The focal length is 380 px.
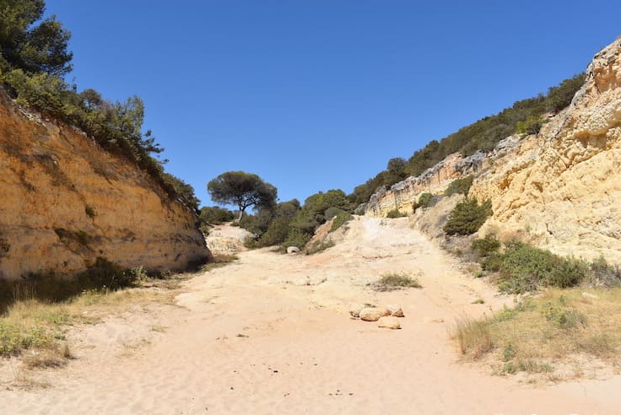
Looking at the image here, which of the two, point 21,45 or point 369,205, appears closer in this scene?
point 21,45

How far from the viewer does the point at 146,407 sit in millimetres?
4333

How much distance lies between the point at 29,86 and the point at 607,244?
17.5 meters

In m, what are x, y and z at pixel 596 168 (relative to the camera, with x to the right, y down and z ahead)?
(8.40, -1.15, 11.03)

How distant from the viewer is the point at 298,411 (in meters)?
4.40

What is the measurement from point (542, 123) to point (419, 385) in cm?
1831

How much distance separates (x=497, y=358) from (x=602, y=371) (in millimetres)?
1369

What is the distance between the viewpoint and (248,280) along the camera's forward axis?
51.5 feet

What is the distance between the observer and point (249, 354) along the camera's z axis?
22.6 feet

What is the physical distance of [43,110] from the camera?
38.4 ft

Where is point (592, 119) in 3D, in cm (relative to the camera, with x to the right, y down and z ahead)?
(859, -268, 1146)

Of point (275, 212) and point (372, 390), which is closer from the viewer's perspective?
point (372, 390)

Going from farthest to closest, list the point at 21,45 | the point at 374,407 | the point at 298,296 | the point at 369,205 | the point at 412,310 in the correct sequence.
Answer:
the point at 369,205, the point at 21,45, the point at 298,296, the point at 412,310, the point at 374,407

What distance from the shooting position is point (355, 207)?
1796 inches

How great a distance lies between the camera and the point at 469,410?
410 cm

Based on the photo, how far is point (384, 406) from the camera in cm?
447

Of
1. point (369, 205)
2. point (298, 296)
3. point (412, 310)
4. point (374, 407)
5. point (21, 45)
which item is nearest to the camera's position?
point (374, 407)

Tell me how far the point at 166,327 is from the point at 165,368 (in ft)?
9.11

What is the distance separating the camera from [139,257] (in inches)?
569

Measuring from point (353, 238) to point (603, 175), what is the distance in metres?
14.3

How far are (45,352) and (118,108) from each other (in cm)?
1344

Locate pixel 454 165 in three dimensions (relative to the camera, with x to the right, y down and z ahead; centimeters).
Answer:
(1126, -326, 2945)

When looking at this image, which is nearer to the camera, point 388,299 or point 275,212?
point 388,299
